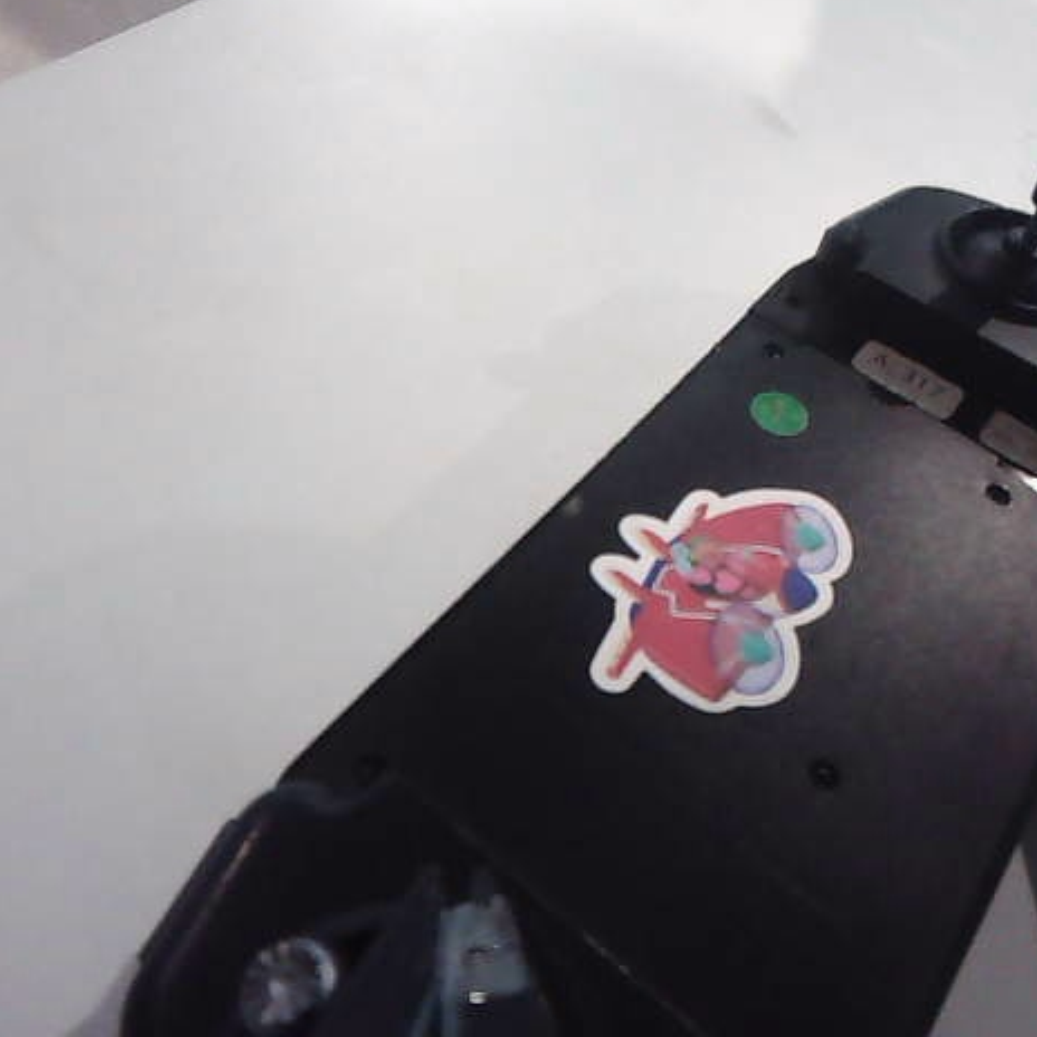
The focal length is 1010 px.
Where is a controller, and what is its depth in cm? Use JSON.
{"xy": [700, 778], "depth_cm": 13.8}
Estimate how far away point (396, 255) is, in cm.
21.4
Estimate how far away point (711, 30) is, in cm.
28.6
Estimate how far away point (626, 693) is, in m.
0.14
